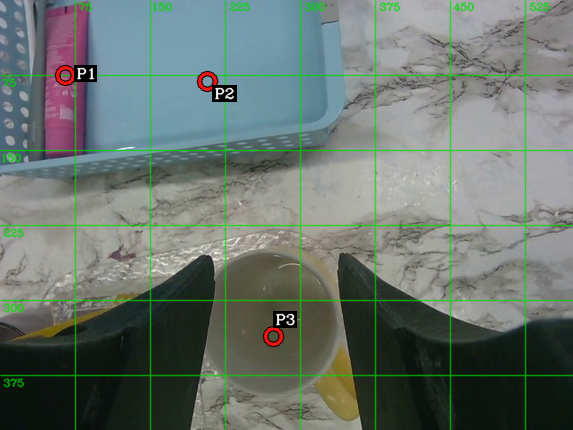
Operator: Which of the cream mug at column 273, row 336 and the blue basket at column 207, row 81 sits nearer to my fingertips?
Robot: Looks like the cream mug.
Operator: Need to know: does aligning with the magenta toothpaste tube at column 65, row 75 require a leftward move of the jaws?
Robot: yes
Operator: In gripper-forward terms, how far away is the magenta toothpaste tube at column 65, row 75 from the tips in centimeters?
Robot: 21.5 centimeters from the fingertips.
